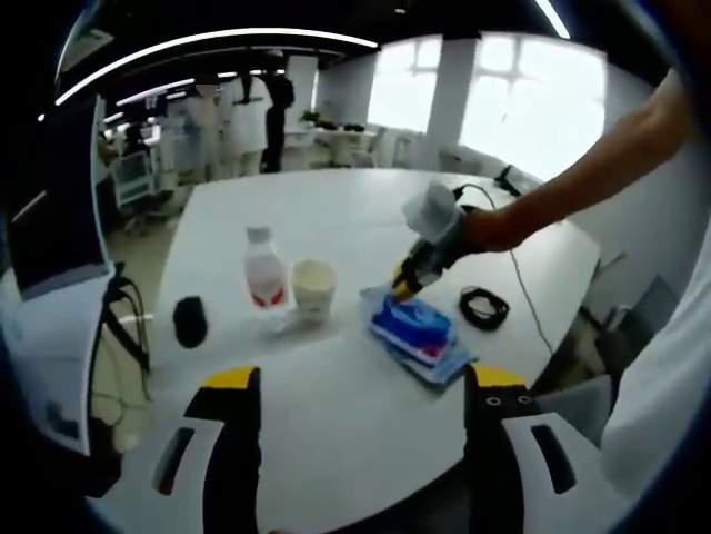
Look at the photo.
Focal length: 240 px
For the paper cup, the width is 6.1 centimeters.
The paper cup appears at a camera distance of 32.0 centimeters.
The estimated length of the paper cup is 9.4 centimeters.
For the blue wipes packet versus the white round table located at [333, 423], the deeper object is the blue wipes packet.
